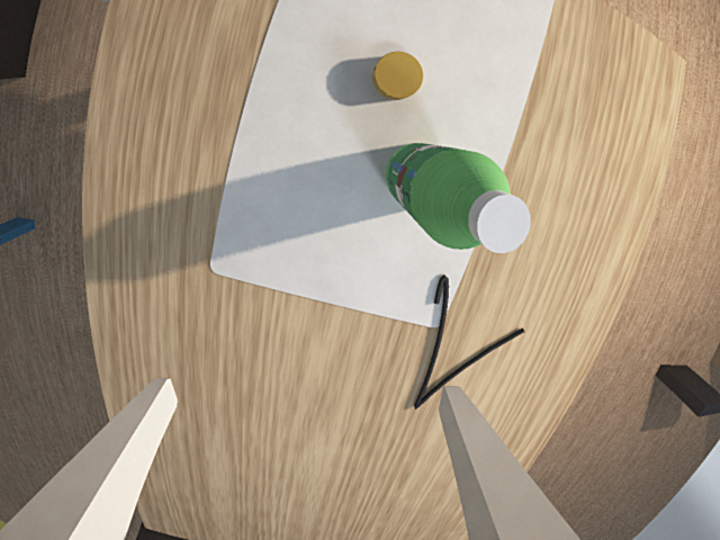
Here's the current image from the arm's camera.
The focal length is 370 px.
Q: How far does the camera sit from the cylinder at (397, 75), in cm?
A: 29.9 cm.
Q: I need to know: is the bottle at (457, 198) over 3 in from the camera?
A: Yes.
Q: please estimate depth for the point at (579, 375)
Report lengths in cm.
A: 47.5 cm.
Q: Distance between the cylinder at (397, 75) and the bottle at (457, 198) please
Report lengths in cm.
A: 16.8 cm.
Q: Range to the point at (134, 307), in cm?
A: 38.4 cm.
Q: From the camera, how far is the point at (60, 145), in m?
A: 1.089 m.
